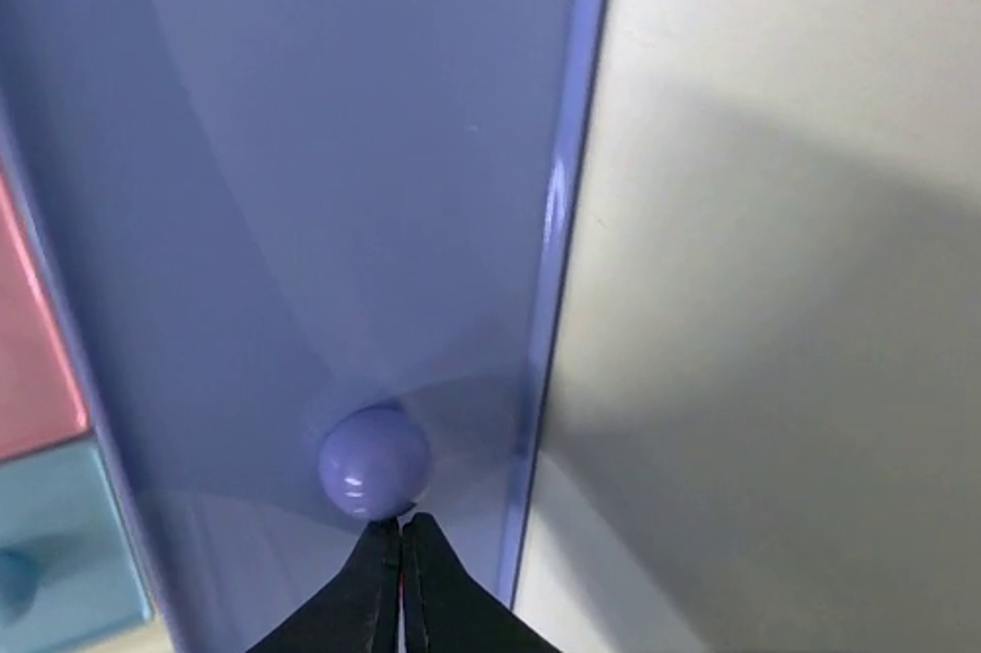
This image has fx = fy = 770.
What width must the gripper clear to close on the blue drawer knob (centimetres)? Don't use digits.
Answer: two centimetres
